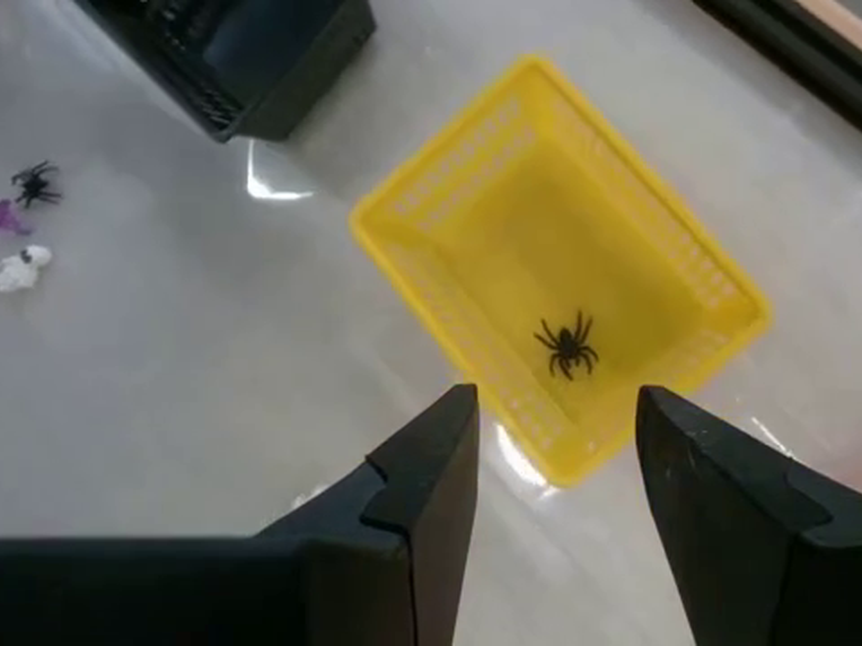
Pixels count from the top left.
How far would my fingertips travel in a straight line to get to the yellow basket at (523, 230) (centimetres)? Roughly 20.3 cm
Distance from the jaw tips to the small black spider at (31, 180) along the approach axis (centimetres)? Roughly 27.5 cm
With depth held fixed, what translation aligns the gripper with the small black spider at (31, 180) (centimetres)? Left: 31.5 cm, up: 1.1 cm
